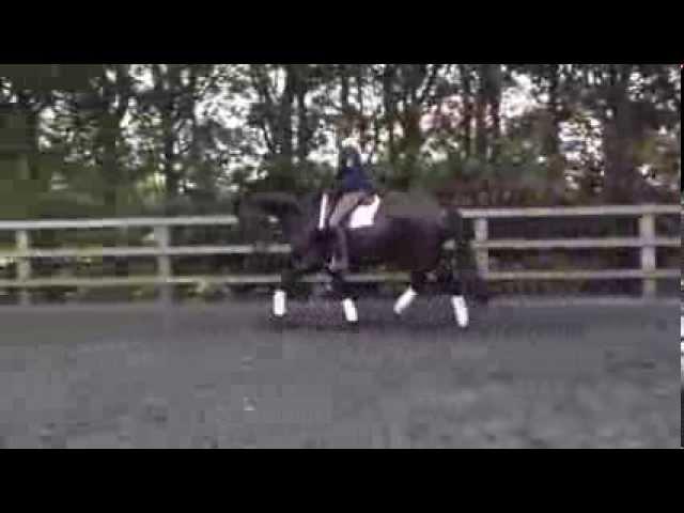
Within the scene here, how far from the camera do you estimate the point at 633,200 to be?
944 cm

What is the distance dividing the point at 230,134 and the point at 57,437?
6.79 metres

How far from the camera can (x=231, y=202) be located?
10.3 metres

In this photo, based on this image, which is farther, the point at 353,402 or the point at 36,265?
the point at 36,265

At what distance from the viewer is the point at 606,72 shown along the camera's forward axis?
367 inches

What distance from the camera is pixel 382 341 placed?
23.3ft

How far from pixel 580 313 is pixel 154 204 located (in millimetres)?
5988

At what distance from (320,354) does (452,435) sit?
7.52ft

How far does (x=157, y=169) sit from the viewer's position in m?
10.8

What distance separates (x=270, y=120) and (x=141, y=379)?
5581 millimetres

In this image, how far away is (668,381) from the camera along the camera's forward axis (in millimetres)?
5688

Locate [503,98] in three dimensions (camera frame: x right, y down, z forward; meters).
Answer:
(2.20, -2.14, 10.10)

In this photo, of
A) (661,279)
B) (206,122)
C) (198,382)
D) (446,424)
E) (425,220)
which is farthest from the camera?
(206,122)

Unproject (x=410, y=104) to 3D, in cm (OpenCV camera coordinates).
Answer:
(96, -212, 1037)

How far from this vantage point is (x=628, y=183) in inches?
373

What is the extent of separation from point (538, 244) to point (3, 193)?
299 inches

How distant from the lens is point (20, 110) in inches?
425

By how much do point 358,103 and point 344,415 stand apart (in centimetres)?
642

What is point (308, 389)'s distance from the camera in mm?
5566

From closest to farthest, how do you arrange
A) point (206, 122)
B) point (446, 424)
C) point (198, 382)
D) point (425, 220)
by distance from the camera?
point (446, 424) → point (198, 382) → point (425, 220) → point (206, 122)

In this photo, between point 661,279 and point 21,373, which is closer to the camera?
point 21,373

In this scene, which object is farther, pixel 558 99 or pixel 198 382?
pixel 558 99

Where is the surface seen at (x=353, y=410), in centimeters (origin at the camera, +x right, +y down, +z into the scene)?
(8, 104, 502)
